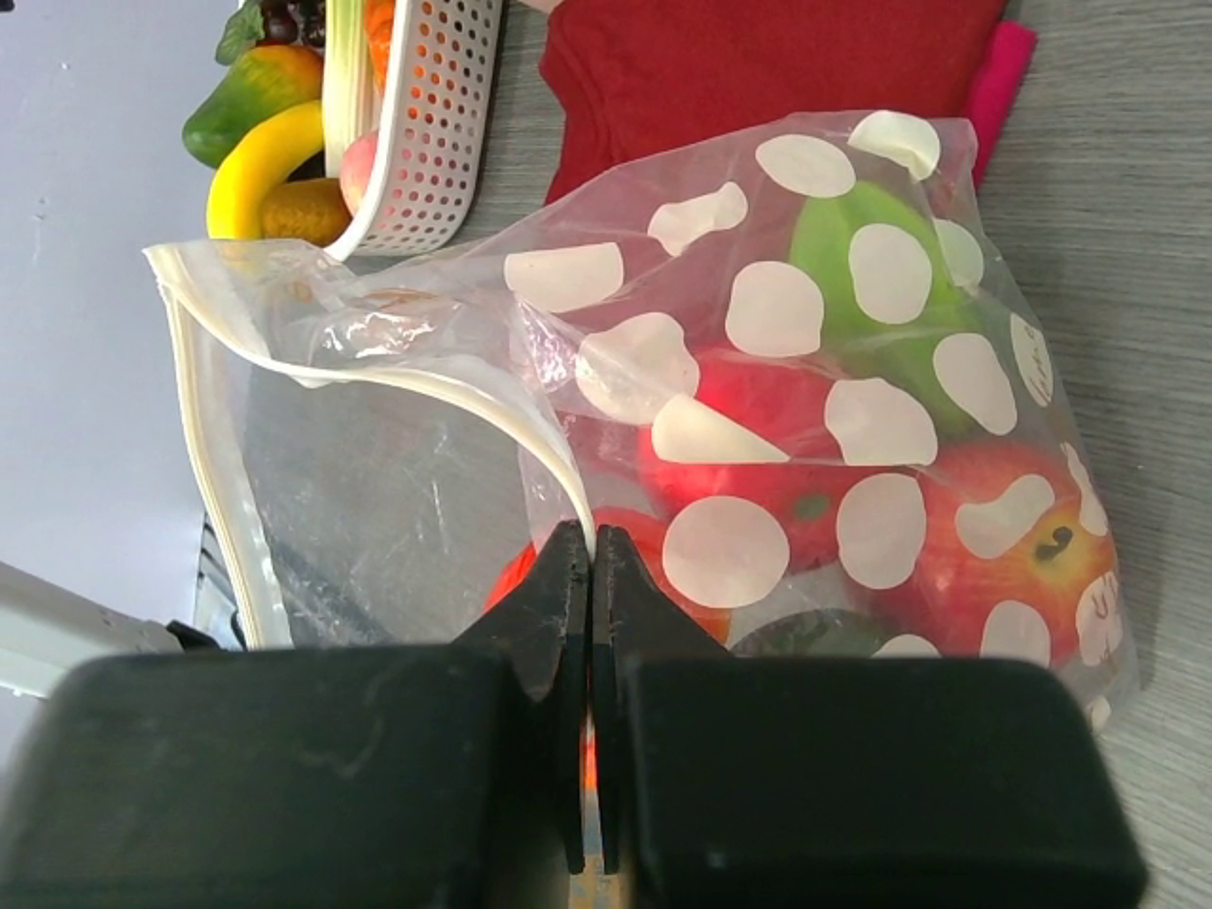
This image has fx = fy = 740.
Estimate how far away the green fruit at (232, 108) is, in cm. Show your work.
Real span ≈ 11.3 cm
Edge pixels: (184, 141), (314, 53)
Span in the image = √((314 - 184)² + (141 - 53)²) = 157 px
Distance from the camera = focal length × real span / span in the image = 740 × 11.3 / 157 = 53.3 cm
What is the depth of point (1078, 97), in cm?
26.1
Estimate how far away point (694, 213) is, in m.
0.203
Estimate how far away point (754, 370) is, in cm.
18.1
